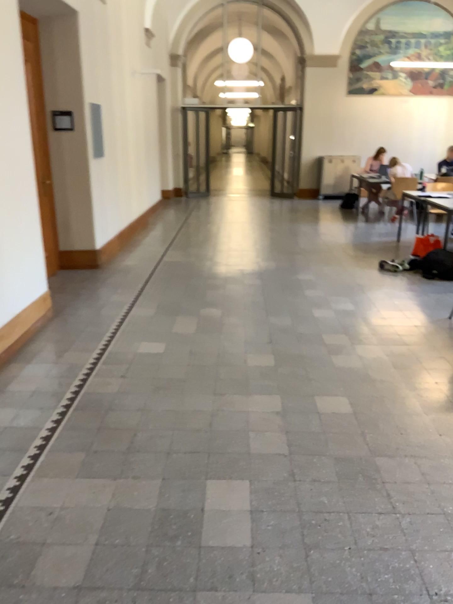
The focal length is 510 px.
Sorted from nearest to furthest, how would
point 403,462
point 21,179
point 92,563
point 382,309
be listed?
point 92,563, point 403,462, point 21,179, point 382,309

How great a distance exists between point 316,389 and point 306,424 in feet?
1.38

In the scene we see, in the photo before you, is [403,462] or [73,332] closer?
[403,462]

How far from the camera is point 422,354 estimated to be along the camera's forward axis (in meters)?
3.65

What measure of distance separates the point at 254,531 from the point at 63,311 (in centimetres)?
298

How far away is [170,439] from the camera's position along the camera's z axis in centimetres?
262

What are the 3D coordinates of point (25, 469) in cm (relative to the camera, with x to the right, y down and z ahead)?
(-93, 81, 235)

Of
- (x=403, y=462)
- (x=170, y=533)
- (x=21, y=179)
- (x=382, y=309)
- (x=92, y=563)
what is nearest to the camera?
(x=92, y=563)

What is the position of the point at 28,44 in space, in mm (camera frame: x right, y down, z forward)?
(-1667, -2117, 4281)

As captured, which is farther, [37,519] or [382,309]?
[382,309]

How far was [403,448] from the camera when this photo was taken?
254 cm

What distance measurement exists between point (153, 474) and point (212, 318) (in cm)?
205

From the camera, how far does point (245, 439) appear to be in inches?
103

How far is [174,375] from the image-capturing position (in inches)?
131

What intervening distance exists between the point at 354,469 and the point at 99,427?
4.36 feet

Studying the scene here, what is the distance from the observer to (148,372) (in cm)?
334

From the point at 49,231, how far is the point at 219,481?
10.7ft

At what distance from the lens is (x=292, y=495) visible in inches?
86.8

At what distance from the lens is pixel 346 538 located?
1.98 metres

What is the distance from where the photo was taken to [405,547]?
6.36ft

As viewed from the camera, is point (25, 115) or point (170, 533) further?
point (25, 115)

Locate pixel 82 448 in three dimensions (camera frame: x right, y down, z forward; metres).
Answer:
(-0.71, 0.76, 2.53)

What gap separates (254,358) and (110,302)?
173cm
